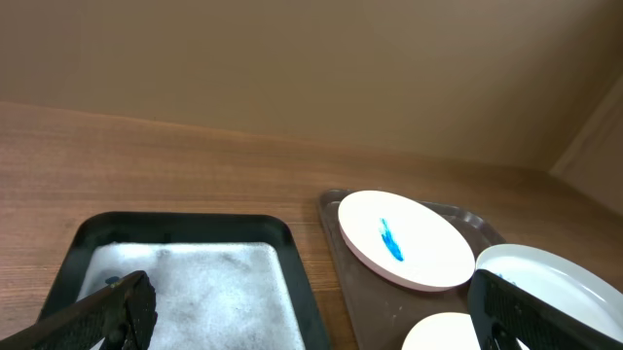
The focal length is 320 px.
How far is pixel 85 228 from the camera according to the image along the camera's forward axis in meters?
0.27

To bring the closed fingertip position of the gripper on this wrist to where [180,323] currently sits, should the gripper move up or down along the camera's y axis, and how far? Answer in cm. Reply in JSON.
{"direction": "down", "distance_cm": 8.5}

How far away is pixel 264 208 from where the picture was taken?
1.390 feet

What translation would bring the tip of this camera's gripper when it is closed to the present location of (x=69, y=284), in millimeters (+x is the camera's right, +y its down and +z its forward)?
(-184, 49, 142)

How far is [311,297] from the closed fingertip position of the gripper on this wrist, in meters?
0.18

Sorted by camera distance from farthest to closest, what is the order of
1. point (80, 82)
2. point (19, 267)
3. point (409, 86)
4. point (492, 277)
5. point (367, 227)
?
point (409, 86) → point (80, 82) → point (367, 227) → point (19, 267) → point (492, 277)

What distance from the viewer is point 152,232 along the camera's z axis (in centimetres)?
30.9

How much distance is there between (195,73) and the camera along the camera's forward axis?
0.54 metres

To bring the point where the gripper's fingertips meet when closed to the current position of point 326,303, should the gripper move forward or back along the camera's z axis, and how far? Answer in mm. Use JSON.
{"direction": "forward", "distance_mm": 217}

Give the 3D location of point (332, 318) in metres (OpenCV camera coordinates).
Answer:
(0.019, 0.136, 0.300)

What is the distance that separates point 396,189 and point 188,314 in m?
0.42

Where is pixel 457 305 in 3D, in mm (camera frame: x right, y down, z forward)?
(163, 147, 354)

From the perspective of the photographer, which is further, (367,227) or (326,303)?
(367,227)

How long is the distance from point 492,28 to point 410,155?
0.31 m

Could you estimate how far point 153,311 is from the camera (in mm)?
97

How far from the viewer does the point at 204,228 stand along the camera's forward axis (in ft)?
1.07

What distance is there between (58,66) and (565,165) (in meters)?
1.20

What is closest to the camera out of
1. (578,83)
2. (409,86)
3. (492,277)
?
(492,277)

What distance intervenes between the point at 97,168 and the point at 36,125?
5.75 inches

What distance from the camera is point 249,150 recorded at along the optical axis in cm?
55.9

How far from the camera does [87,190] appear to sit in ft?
1.20

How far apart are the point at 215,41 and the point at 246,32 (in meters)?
0.05

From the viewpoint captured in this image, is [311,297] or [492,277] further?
[311,297]

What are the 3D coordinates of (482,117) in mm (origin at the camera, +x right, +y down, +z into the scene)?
(415, -144, 768)

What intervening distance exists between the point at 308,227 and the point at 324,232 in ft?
0.07

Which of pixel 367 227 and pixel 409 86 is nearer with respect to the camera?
pixel 367 227

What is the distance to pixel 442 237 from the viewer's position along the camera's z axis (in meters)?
0.45
